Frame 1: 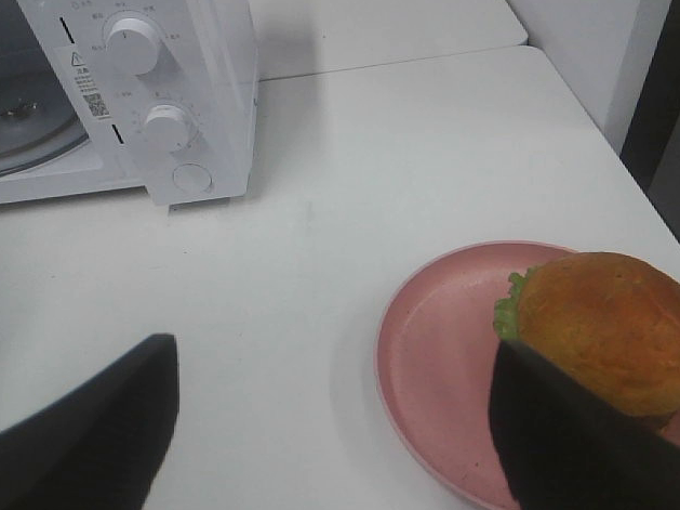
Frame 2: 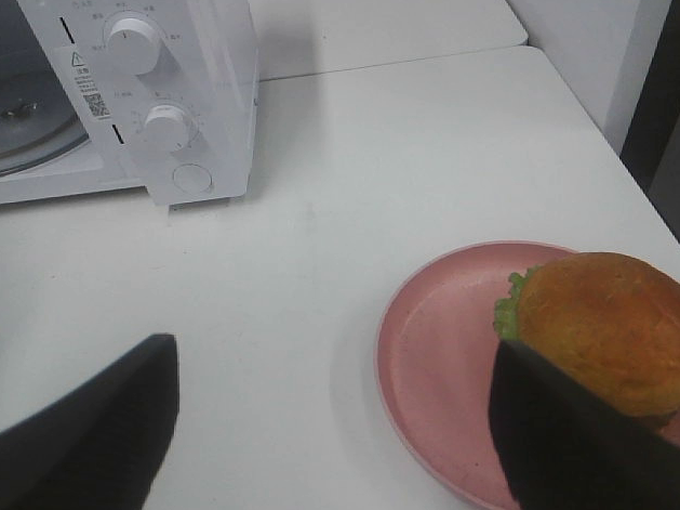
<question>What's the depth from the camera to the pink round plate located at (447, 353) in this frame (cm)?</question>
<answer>39.1</answer>
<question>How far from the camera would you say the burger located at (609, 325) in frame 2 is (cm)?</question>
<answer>27.3</answer>
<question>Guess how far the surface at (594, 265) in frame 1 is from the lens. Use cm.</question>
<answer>29.5</answer>
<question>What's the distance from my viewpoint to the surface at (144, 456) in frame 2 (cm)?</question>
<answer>10.1</answer>
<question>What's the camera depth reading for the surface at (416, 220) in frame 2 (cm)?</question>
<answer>48.9</answer>
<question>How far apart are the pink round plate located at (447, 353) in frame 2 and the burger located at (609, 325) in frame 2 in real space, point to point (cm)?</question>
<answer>13.5</answer>
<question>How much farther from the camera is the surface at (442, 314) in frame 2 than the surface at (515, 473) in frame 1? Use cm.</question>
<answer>30.0</answer>
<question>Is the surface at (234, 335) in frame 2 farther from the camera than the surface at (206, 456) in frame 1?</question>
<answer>yes</answer>
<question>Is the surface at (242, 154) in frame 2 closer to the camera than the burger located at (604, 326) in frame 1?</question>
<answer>no</answer>
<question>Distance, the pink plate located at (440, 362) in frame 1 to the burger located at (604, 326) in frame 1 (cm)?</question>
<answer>13.5</answer>
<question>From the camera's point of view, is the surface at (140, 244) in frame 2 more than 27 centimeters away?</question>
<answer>yes</answer>
